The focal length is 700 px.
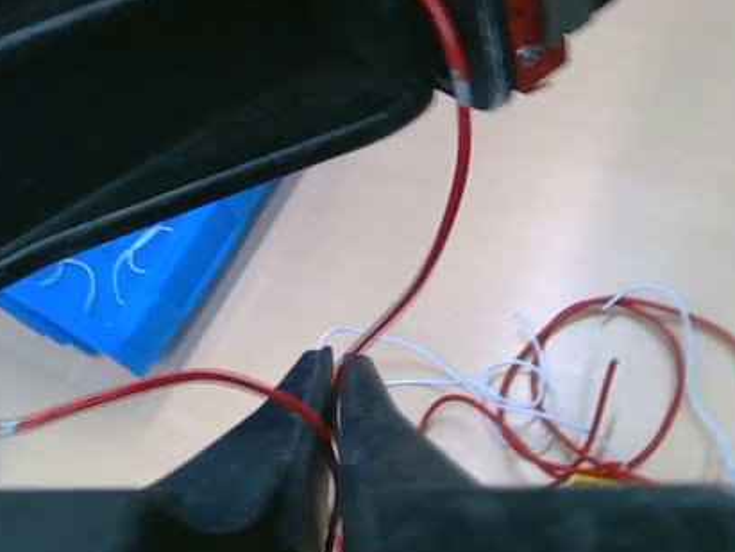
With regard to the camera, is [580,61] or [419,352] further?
[580,61]

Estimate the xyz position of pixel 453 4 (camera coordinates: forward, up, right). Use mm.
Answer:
(75, 29, 9)

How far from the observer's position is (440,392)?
367mm

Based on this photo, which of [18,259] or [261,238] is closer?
[18,259]

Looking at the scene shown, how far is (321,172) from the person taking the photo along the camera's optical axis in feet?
1.51

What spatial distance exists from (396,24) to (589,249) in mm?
330

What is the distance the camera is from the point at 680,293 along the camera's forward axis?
1.183 feet

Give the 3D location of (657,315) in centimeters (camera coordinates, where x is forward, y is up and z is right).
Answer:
(35.8, -2.0, 14.9)

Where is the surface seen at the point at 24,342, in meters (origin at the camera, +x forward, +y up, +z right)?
(0.454, -0.043, -0.225)

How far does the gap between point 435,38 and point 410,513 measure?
6.1 centimetres

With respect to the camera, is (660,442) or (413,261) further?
(413,261)

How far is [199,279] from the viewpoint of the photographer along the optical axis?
0.40m

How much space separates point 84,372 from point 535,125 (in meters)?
0.32

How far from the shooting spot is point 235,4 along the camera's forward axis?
76 mm

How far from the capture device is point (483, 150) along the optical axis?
1.436 feet

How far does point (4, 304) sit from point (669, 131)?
38.7 cm

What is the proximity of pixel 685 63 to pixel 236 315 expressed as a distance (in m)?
0.32

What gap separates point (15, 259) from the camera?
0.08 meters

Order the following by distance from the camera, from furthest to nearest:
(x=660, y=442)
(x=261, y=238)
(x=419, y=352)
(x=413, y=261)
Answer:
(x=261, y=238)
(x=413, y=261)
(x=419, y=352)
(x=660, y=442)

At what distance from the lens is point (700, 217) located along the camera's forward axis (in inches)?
14.93

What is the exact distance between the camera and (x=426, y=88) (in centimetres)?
8.4

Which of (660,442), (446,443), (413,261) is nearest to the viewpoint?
(660,442)

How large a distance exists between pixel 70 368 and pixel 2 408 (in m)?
0.05
